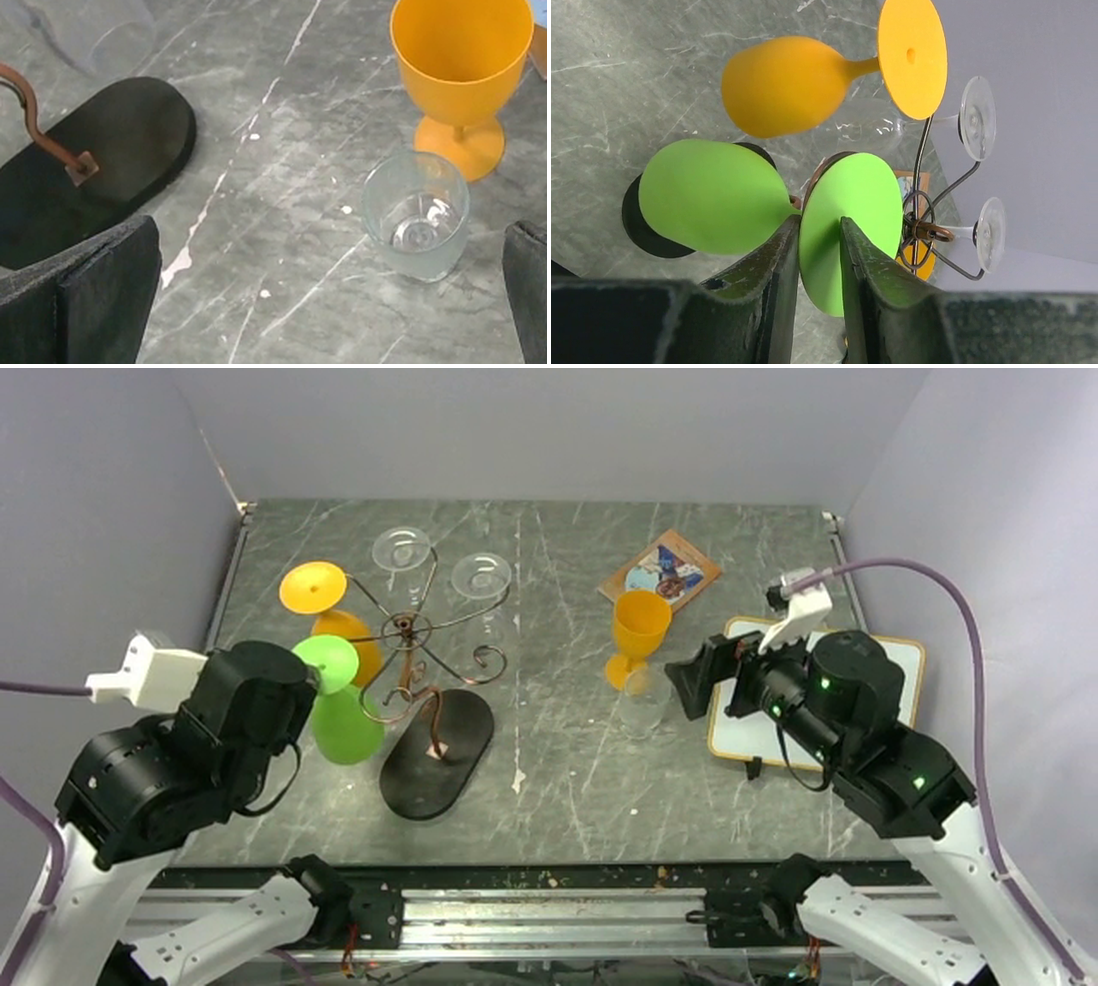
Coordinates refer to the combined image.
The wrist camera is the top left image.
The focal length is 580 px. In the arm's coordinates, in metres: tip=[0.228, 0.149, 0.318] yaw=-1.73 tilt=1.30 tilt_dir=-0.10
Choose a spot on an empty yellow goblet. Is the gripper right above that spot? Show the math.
Empty yellow goblet: pixel (460, 53)
Going straight down, the gripper lands at: (424, 349)
Offset right in the image ~ 0.040 m
Offset up in the image ~ 0.187 m
Image right, in the arm's axes = (cos(yaw), sin(yaw)) = (cos(-1.73), sin(-1.73)) = (-0.159, -0.987)
Image up, in the arm's axes = (-sin(yaw), cos(yaw)) = (0.987, -0.159)
Move = offset right * image right + offset up * image up = 0.040 * (-0.159, -0.987) + 0.187 * (0.987, -0.159) = (0.178, -0.069) m
Target = tip + move = (0.228, 0.149) + (0.178, -0.069) = (0.406, 0.080) m
Distance to move = sqrt(0.178**2 + (-0.069)**2) = 0.191 m
Lined up (within 0.02 m)? 0.191 >= 0.02, so no
